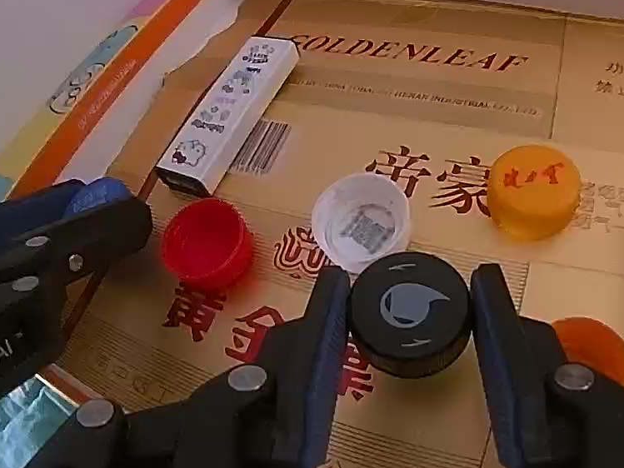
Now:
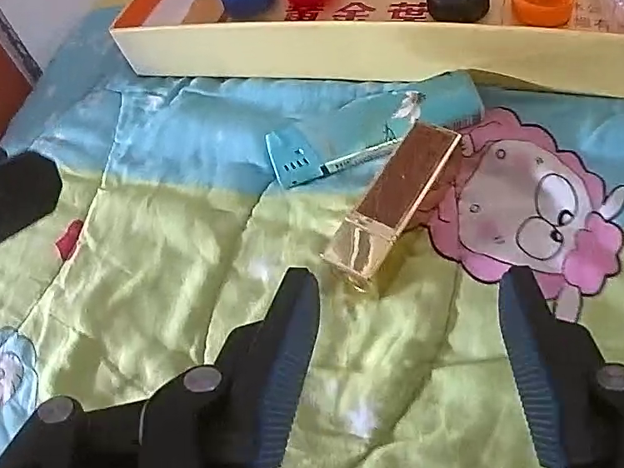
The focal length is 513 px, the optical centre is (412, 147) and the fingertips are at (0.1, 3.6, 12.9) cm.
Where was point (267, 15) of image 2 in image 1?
[150, 288]
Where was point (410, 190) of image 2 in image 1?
out of view
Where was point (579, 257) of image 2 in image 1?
out of view
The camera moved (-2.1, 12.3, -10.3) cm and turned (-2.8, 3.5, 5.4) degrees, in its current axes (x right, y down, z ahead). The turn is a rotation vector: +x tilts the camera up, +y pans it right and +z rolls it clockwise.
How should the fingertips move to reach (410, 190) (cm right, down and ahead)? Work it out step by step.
Match in image 1: out of view, so can't triangulate
Estimated depth ≈ 16.5 cm
Right of the camera = (x − centre x) × depth ÷ focal length = (410 − 412) × 16.5 ÷ 513 = -0.1 cm
Down from the camera = (y − centre y) × depth ÷ focal length = (190 − 147) × 16.5 ÷ 513 = 1.4 cm
From the fingertips = (right, down, depth) − fingertips = (-0.1, 1.4, 16.5) − (0.1, 3.6, 12.9) = (-0.2, -2.2, 3.6) cm
Between the fingers? no
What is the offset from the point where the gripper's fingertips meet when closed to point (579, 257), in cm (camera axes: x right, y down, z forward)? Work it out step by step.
Match in image 1: out of view, so can't triangulate
Estimated depth ≈ 16.0 cm
Right of the camera ≈ 5.5 cm
Down from the camera ≈ 3.6 cm
From the fingertips = (right, down, depth) − fingertips = (5.5, 3.6, 16.0) − (0.1, 3.6, 12.9) = (5.4, 0.0, 3.1) cm
Between the fingers? no
